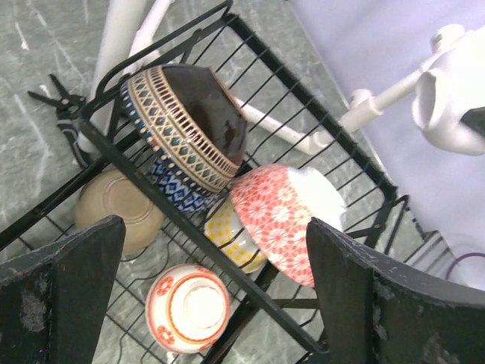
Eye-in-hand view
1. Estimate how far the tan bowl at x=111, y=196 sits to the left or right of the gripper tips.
13.1 cm to the left
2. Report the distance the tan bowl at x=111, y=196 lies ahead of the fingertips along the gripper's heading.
14.8 cm
